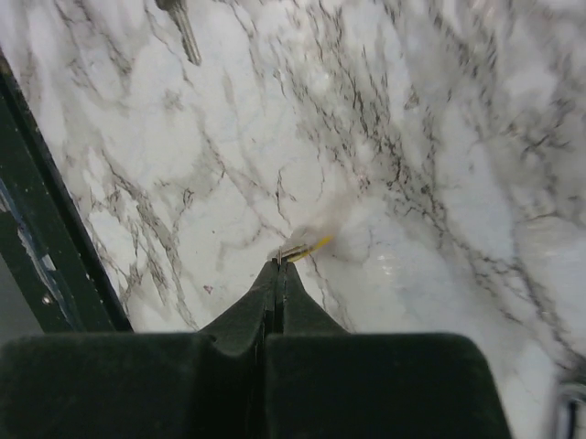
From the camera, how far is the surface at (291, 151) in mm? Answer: 197
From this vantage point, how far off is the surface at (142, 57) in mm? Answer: 218
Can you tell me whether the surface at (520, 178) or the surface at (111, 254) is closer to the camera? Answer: surface at (520, 178)
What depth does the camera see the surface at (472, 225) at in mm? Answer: 170
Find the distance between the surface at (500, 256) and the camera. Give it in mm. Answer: 169
